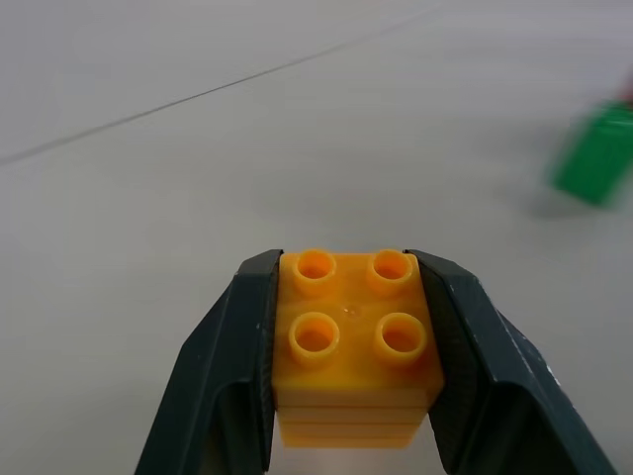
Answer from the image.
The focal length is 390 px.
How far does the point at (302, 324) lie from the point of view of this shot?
7.5 cm

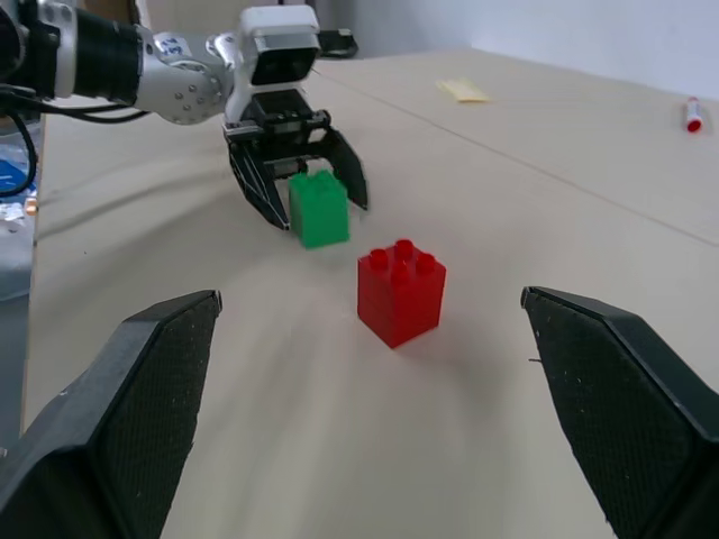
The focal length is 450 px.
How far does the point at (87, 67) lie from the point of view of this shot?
29.1 cm

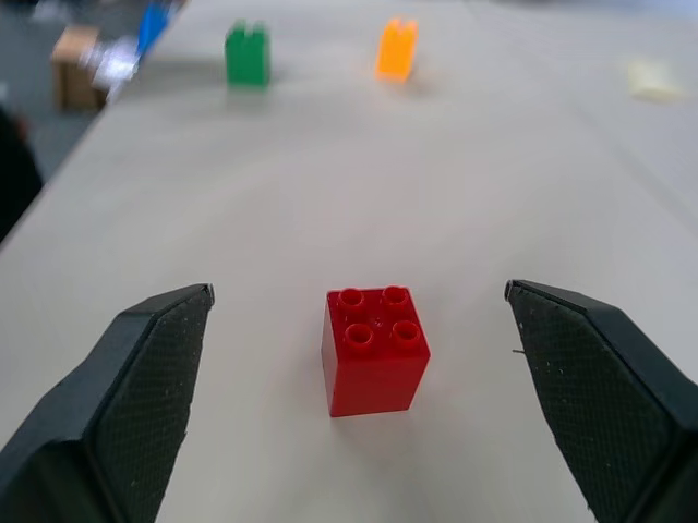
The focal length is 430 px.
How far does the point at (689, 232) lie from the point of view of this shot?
26.5 cm

